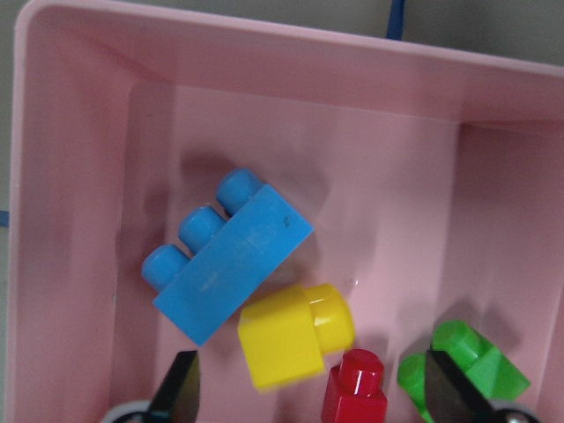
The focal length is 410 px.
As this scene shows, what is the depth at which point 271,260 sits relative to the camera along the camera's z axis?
0.769 feet

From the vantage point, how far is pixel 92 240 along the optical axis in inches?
8.94

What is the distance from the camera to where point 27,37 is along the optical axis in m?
0.15

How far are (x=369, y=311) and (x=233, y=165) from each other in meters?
0.14

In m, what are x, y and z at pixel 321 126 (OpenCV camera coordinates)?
(0.020, -0.053, 0.260)

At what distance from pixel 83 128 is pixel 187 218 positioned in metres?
0.07

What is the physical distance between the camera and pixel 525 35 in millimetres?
258

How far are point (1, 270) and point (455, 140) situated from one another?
1.006ft

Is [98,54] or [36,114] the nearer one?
[36,114]

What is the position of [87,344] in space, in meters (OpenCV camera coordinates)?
(-0.117, 0.078, 0.239)

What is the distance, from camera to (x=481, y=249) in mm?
286

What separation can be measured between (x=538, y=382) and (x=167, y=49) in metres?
0.33

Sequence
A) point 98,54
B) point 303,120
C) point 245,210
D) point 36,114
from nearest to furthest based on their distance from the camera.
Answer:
point 36,114 < point 98,54 < point 245,210 < point 303,120

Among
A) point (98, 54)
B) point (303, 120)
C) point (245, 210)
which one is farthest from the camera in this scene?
point (303, 120)

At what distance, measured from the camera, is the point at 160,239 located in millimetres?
267

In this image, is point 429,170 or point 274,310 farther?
point 429,170

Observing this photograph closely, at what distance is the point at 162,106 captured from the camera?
0.822 feet

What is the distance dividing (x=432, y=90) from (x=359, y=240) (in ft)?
0.38

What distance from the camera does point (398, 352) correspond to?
0.30m

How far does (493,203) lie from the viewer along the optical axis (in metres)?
0.28

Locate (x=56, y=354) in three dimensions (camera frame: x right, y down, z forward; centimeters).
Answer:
(-11.5, 7.2, 20.4)

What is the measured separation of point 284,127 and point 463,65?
4.93 inches

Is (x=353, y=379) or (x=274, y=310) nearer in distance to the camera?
(x=274, y=310)
